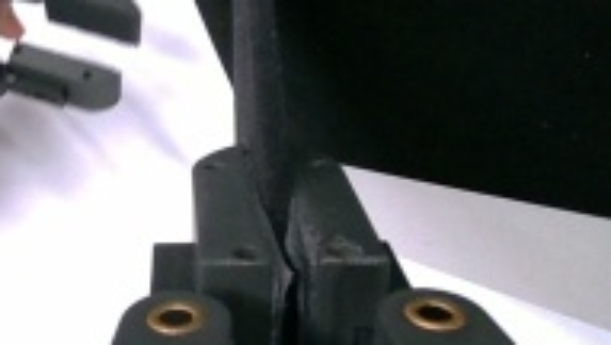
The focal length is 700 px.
- Which one is closer to the lens, the spot at pixel (30, 289) or the spot at pixel (356, 244), in this image?
A) the spot at pixel (356, 244) B) the spot at pixel (30, 289)
- A
- how far the spot at pixel (145, 237) from the spot at pixel (129, 126)
A) 105mm B) 62mm
- B
- For this image, determine the depth of the spot at pixel (203, 43).
A) 497mm B) 321mm
- B
